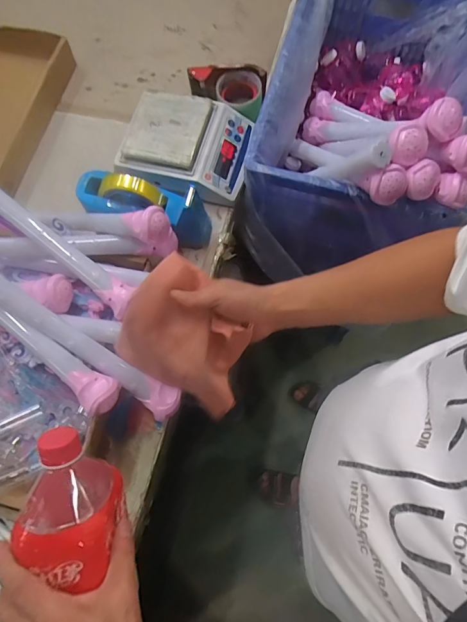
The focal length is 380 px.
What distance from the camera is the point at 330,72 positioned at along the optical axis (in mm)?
836

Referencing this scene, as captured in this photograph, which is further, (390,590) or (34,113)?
(34,113)

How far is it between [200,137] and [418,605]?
0.662 m

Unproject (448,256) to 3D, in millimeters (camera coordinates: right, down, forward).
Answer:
(205, -52, 362)

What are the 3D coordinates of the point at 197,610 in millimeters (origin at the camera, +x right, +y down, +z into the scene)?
(-105, 868, 1097)

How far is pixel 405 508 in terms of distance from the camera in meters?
0.252

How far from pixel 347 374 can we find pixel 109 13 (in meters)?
1.184

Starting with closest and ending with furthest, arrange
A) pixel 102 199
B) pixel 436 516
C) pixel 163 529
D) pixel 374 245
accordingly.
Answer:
pixel 436 516, pixel 102 199, pixel 374 245, pixel 163 529

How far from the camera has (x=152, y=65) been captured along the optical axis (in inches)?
32.00

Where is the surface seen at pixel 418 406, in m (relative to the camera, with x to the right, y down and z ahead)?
(0.143, 0.074, 0.292)

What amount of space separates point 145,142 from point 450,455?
627 millimetres

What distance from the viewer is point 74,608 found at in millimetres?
276

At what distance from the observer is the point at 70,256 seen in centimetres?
54.3

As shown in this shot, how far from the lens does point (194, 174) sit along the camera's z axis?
0.644m

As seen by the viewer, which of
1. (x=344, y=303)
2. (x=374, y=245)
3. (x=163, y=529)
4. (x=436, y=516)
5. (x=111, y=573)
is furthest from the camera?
(x=163, y=529)

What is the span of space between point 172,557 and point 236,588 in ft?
0.702

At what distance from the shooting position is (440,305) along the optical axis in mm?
376

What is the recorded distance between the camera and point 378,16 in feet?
2.592

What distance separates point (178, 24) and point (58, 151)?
0.417m

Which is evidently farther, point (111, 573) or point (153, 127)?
point (153, 127)

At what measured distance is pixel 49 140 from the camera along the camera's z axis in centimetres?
75.0

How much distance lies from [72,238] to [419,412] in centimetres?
52.5

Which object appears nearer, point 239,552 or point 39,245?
point 39,245
